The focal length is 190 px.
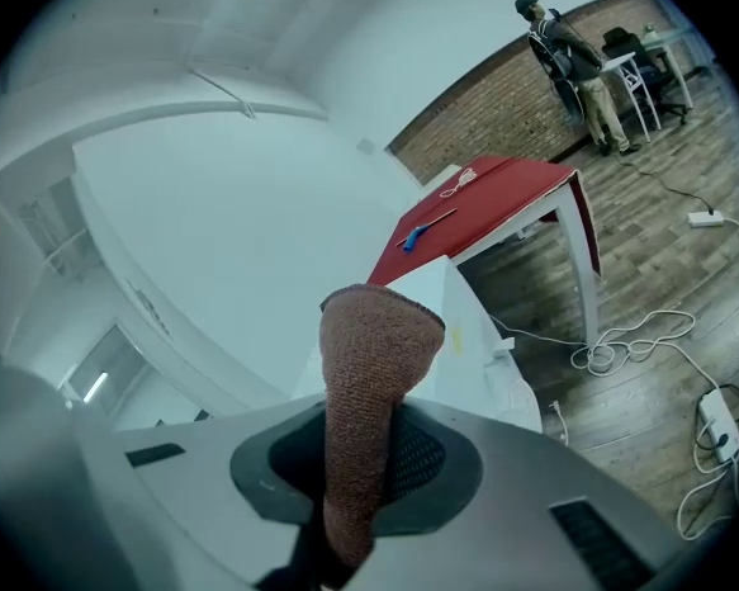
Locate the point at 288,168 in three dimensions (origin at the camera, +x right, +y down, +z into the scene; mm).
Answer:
(-425, -683, 865)

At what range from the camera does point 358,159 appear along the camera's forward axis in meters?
1.589

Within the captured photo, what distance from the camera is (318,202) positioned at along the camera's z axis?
0.890m

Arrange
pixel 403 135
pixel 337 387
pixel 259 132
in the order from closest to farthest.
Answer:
1. pixel 337 387
2. pixel 259 132
3. pixel 403 135

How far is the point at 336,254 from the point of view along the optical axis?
80.3 cm

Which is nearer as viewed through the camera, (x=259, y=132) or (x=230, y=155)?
(x=230, y=155)

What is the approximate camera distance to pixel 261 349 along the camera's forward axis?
44.8 centimetres

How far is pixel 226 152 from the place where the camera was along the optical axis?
62.7 centimetres

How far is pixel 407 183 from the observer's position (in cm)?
193.5

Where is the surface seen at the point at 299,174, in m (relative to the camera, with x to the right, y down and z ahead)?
(-0.371, -0.658, 0.900)

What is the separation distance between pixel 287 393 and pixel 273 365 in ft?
0.266

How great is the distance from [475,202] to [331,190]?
2.620 ft

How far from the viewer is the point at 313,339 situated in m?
0.562

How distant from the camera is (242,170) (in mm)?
655

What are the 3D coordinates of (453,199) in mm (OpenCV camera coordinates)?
(358, -407, 738)

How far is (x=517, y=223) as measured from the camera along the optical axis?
384 millimetres

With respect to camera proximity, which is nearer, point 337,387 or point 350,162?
point 337,387

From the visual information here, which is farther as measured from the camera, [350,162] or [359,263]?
[350,162]

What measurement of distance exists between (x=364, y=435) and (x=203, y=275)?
1.895ft

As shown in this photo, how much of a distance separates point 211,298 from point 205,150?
732 millimetres

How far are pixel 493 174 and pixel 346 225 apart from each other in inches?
27.31

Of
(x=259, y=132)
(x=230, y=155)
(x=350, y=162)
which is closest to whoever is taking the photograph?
(x=230, y=155)

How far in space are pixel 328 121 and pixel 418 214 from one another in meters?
1.766
